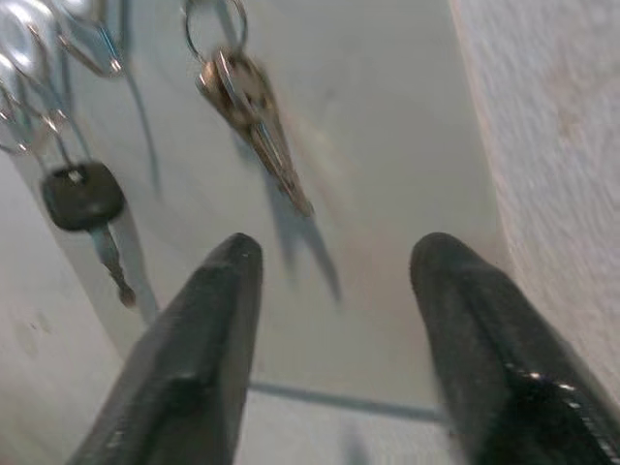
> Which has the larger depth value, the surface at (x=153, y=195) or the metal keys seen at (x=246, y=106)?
the surface at (x=153, y=195)
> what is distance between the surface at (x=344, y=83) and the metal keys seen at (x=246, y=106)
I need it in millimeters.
about 28 mm
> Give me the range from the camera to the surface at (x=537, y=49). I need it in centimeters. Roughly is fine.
about 8 cm
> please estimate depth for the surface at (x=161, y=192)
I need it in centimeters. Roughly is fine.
about 17 cm
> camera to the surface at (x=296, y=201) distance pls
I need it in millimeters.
about 126 mm
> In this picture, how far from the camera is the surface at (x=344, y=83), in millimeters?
about 108 mm
